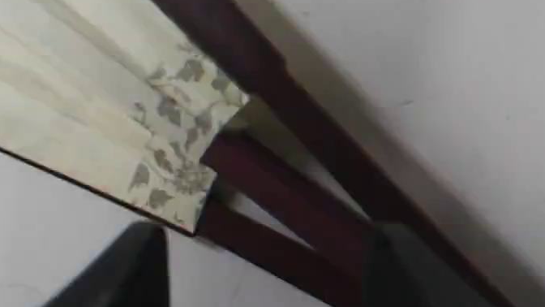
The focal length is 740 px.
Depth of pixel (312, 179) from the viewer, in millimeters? About 190 millimeters.
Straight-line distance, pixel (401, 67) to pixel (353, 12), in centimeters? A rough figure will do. Approximately 2 centimeters.
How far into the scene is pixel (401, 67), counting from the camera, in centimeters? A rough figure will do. Looks like 19 centimeters.
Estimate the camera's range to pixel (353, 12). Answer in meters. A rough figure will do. The depth is 0.19 meters.
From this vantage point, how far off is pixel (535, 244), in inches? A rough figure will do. It's 7 inches away.
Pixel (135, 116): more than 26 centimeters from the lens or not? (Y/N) N
